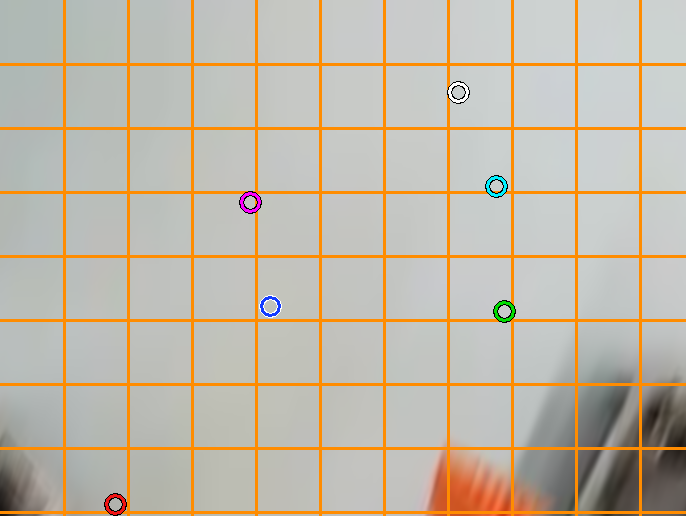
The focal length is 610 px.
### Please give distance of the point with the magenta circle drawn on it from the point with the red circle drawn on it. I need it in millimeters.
roughly 531 millimetres

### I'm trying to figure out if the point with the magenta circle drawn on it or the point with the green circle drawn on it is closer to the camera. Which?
The closer one is the point with the magenta circle drawn on it.

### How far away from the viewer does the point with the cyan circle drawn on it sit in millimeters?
I'd estimate 1095 millimetres.

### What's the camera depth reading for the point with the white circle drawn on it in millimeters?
1015 millimetres or so.

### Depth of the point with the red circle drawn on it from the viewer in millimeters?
I'd estimate 901 millimetres.

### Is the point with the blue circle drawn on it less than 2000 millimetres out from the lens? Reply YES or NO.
YES

